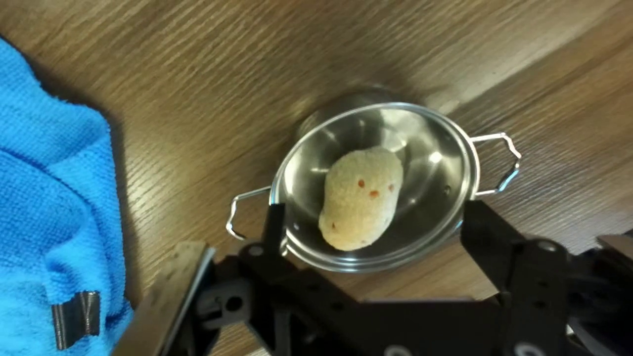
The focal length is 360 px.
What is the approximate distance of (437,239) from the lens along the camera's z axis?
0.19m

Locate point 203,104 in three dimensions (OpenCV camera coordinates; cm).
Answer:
(-5.2, -3.4, 16.7)

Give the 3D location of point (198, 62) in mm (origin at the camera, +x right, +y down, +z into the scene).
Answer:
(-51, -50, 156)

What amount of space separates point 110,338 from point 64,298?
0.05 metres

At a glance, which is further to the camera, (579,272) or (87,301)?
(87,301)

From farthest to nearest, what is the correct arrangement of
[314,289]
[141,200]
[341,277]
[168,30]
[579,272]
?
[341,277] > [141,200] > [168,30] > [579,272] > [314,289]

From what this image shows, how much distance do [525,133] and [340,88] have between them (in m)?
0.11

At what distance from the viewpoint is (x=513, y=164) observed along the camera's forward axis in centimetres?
20.5

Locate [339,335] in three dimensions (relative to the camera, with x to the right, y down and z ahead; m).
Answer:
(0.005, 0.032, 0.074)

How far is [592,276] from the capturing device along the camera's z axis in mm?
112

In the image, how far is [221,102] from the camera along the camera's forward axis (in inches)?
6.59

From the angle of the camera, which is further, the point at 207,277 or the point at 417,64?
the point at 417,64

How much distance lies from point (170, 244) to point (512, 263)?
175 millimetres

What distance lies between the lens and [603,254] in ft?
0.37

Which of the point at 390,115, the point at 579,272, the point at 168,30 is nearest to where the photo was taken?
the point at 579,272

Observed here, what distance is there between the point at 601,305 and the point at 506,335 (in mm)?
65

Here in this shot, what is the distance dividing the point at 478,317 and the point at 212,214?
0.15 m

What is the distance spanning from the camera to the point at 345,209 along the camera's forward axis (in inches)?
6.46

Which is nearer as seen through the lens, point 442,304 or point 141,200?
point 442,304

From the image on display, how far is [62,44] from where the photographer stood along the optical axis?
0.15 metres

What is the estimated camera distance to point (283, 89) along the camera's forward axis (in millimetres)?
167

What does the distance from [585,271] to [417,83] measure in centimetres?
10.1

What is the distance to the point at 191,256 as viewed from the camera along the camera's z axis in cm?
10.9
